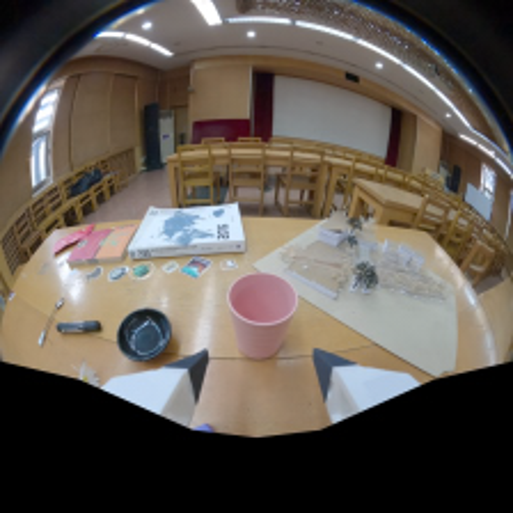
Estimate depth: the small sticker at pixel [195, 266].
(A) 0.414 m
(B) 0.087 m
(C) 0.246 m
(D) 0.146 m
(A) 0.414 m
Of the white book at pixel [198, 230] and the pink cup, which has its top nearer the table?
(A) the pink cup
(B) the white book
(B) the white book
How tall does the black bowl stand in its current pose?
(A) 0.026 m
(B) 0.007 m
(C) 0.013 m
(A) 0.026 m
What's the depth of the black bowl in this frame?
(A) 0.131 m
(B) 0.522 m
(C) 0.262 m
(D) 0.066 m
(C) 0.262 m
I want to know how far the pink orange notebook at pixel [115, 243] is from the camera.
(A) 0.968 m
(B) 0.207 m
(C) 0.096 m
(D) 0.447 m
(D) 0.447 m
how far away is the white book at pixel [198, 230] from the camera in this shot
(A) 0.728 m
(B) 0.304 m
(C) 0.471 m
(C) 0.471 m
